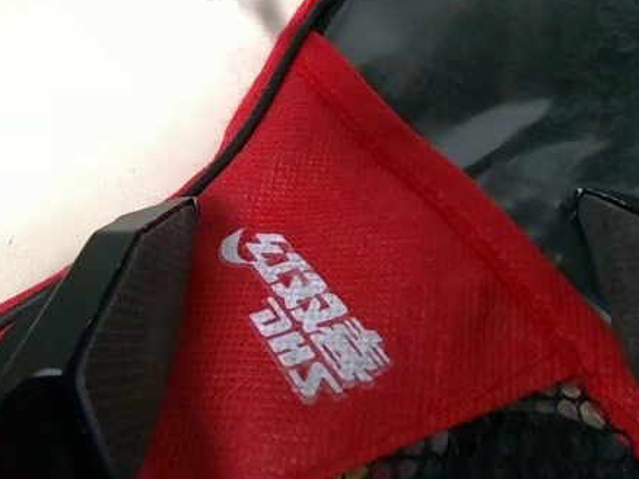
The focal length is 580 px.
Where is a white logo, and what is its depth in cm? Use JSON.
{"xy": [323, 348], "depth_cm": 8.9}
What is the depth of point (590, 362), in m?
0.085
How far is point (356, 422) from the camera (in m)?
0.083
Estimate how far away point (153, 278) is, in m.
0.080
